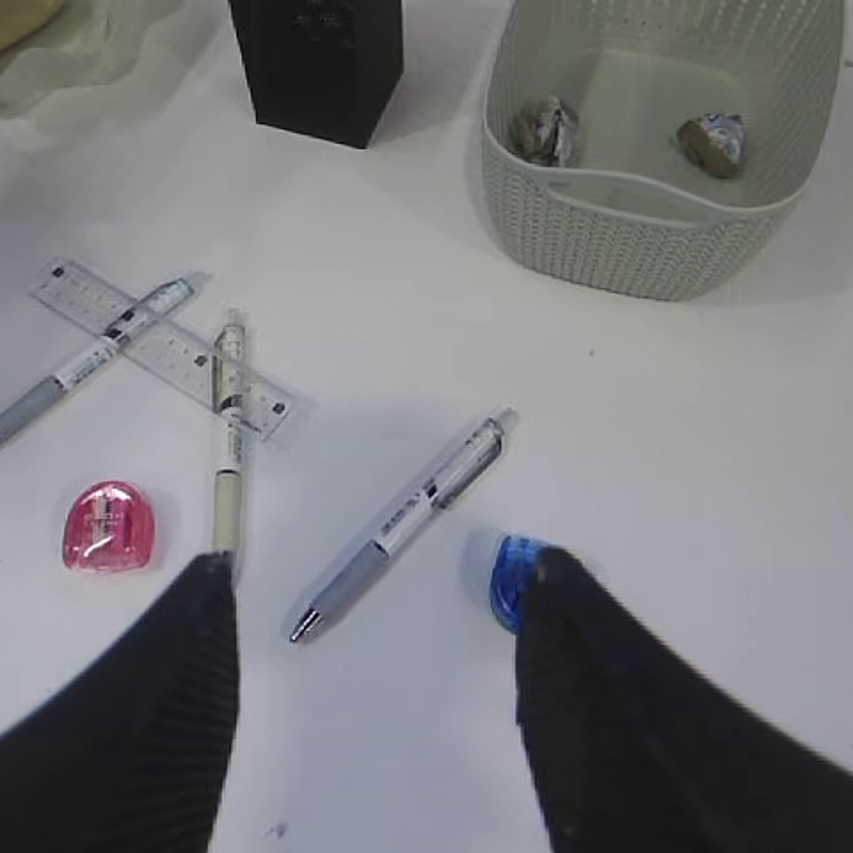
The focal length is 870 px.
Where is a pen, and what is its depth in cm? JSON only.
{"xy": [461, 470], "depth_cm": 41.0}
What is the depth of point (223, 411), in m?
0.430
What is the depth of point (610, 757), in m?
0.083
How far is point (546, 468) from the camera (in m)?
0.418
